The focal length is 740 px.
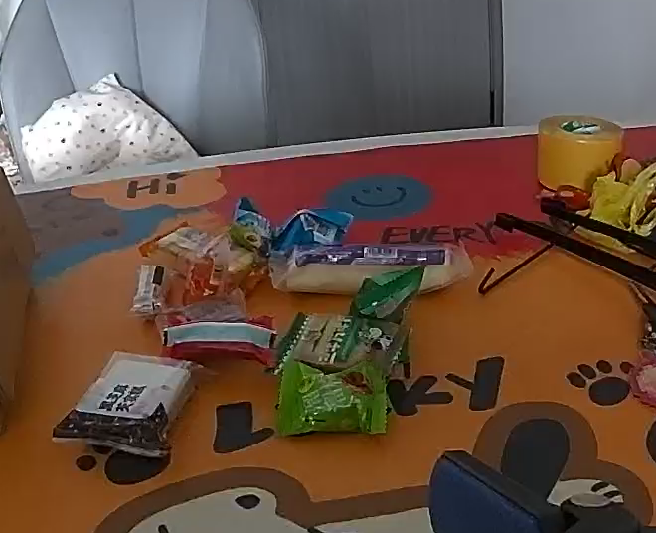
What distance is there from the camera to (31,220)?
680mm

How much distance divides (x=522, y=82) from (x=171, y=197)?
5.185 feet

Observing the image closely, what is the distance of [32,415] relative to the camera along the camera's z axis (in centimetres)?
43.3

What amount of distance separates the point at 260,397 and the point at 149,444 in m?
0.081

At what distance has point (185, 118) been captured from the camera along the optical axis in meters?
1.273

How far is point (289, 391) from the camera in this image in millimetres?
417

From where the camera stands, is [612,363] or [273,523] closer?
[273,523]

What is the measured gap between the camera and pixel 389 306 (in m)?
0.459

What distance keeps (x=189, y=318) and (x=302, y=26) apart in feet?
5.924

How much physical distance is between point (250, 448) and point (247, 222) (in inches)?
8.33

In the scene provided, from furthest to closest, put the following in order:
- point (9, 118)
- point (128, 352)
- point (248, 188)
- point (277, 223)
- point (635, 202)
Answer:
point (9, 118), point (248, 188), point (277, 223), point (635, 202), point (128, 352)

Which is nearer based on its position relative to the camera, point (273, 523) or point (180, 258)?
point (273, 523)

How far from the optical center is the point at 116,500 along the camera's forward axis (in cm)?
37.0

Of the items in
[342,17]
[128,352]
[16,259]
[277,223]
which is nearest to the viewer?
[128,352]

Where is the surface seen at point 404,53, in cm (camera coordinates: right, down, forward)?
(24.3, -63.9, 217.9)

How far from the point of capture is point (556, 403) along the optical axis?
417 mm

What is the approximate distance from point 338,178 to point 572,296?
0.272 meters

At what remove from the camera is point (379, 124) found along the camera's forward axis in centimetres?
229.8

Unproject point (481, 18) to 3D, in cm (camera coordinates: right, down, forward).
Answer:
(48.5, -74.1, 213.5)

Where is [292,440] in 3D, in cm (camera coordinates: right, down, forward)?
(-1.8, 9.7, 40.7)

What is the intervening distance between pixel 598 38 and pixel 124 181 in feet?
3.740

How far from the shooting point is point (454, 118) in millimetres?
2295

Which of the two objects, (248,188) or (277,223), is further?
(248,188)
